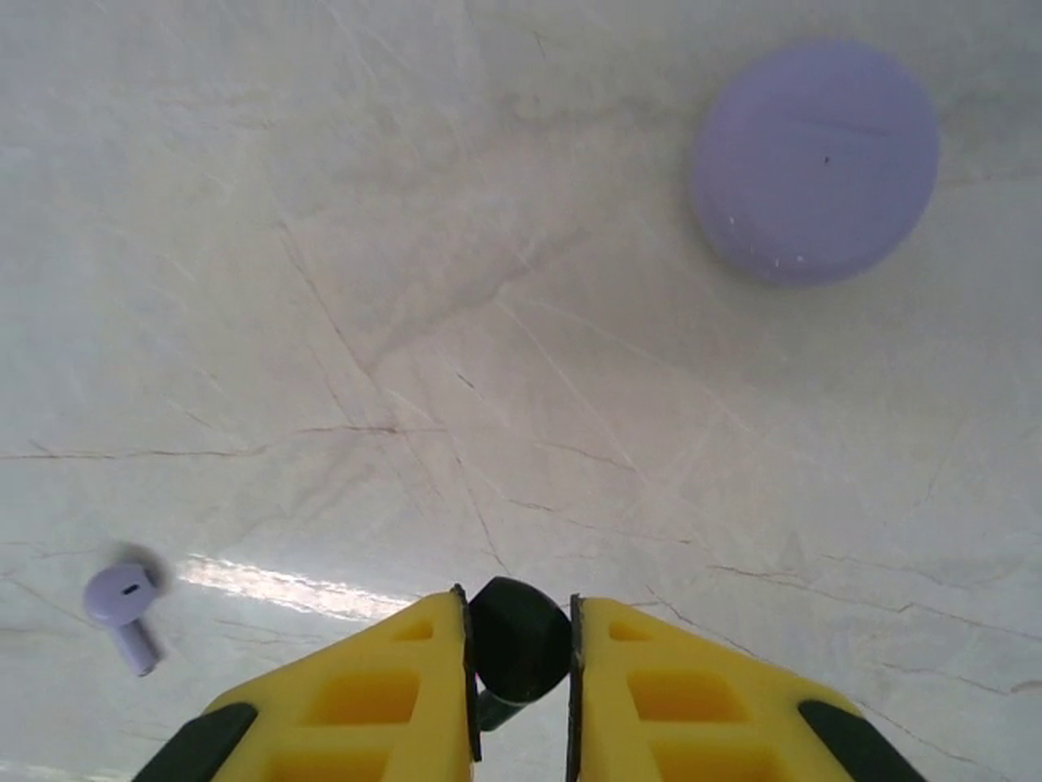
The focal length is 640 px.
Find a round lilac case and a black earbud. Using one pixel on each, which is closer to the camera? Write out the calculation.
Round lilac case: pixel (814, 160), depth: about 12.8 cm
Black earbud: pixel (518, 629), depth: about 8.5 cm
Comparison: 8.5 < 12.8
Closer: black earbud
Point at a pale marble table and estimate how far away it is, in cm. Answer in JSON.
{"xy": [489, 294], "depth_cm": 15.7}
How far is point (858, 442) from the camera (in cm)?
15.5
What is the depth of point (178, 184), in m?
0.159
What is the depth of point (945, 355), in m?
0.151
